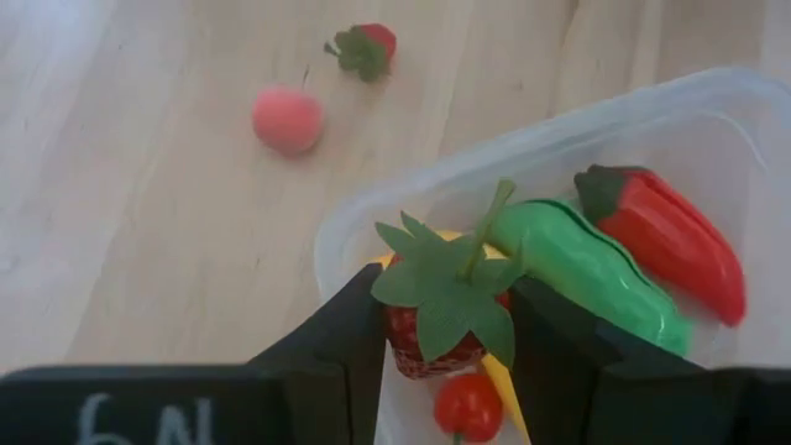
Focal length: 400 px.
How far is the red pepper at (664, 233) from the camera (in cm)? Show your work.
Actual size ≈ 8.0 cm
Edge pixels: (590, 168), (745, 304)
Size in pixels = √((745 - 590)² + (304 - 168)²) = 206 px
Distance from the camera = focal length · actual size / size in pixels = 400 · 8.0 / 206 = 15.5 cm
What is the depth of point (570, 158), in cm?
18.6
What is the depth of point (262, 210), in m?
0.186
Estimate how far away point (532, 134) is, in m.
0.190
